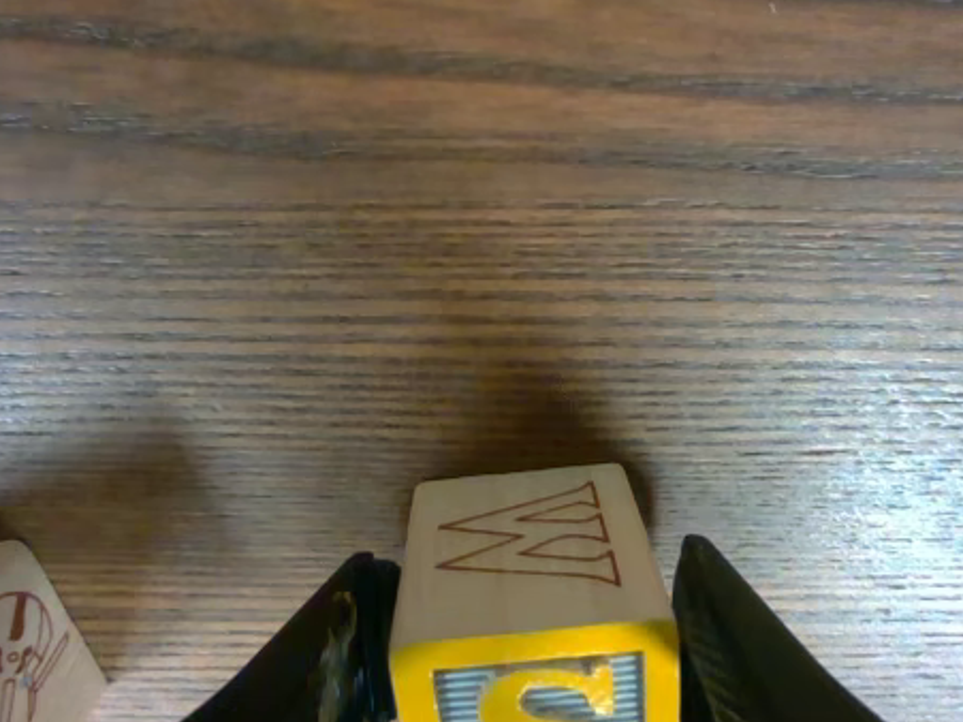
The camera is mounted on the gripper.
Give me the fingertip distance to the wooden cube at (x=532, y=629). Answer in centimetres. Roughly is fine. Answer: approximately 2 centimetres
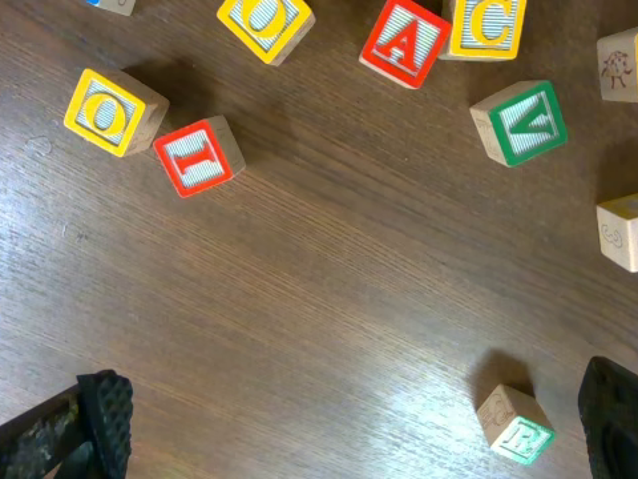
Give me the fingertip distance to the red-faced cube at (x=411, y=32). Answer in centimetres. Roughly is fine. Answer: approximately 16 centimetres
